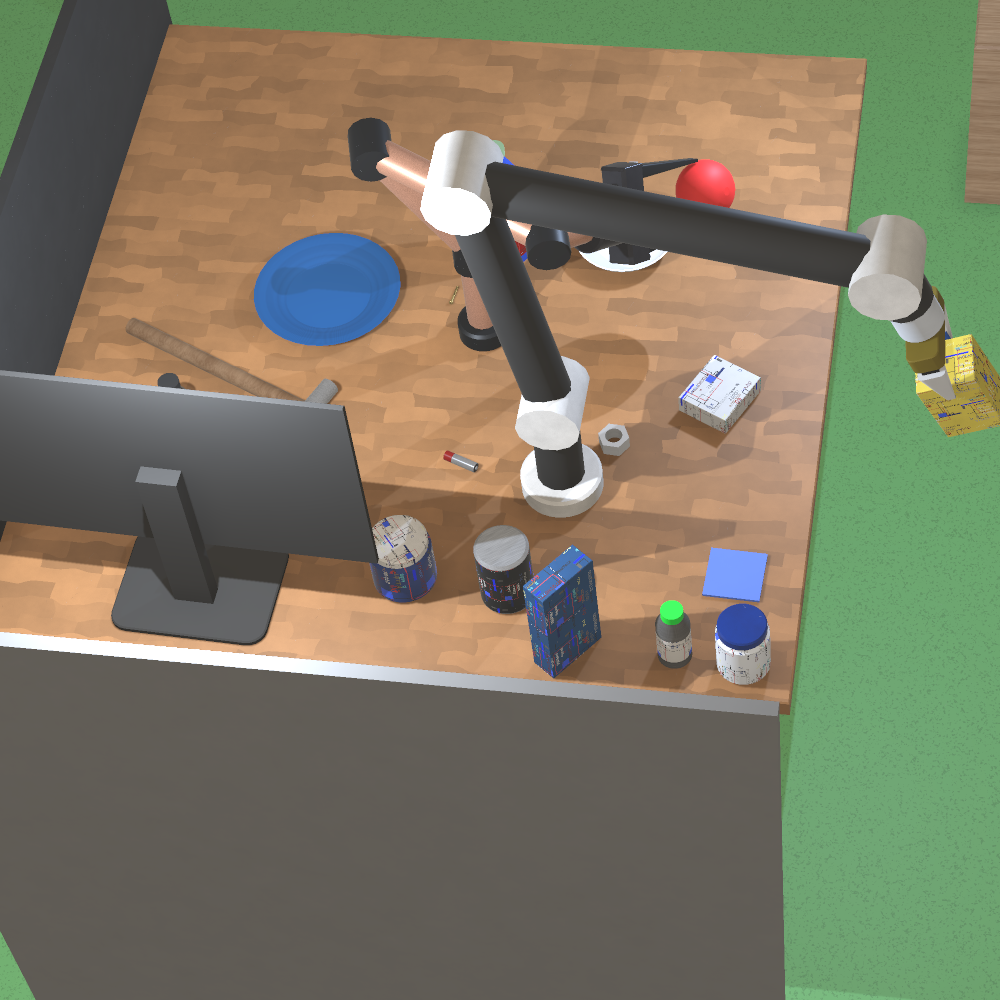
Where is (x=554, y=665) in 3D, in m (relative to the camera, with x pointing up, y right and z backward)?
(-0.217, 0.071, -3.594)

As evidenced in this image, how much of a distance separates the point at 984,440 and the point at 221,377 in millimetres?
1507

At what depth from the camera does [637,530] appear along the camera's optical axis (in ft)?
12.286

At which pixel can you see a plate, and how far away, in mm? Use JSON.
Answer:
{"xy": [327, 289], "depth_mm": 4049}

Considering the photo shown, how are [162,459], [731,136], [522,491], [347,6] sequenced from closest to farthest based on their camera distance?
[162,459] → [522,491] → [731,136] → [347,6]

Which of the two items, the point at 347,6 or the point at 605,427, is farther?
the point at 347,6

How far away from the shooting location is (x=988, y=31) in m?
4.815

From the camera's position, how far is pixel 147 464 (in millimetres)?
3530

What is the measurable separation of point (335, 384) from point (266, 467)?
48.6cm

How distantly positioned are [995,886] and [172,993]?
1285 millimetres

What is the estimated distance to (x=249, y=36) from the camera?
4387 mm

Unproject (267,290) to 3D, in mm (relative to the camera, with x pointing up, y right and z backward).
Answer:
(309, -343, -4046)

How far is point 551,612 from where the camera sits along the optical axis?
3.503 meters

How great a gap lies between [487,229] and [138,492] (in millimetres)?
608

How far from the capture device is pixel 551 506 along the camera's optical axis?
12.293 feet

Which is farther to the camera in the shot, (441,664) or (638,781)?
(441,664)

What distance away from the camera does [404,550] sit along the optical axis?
3645 millimetres

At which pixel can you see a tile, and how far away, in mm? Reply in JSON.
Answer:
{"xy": [735, 575], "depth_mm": 3681}

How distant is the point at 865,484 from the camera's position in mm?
4763
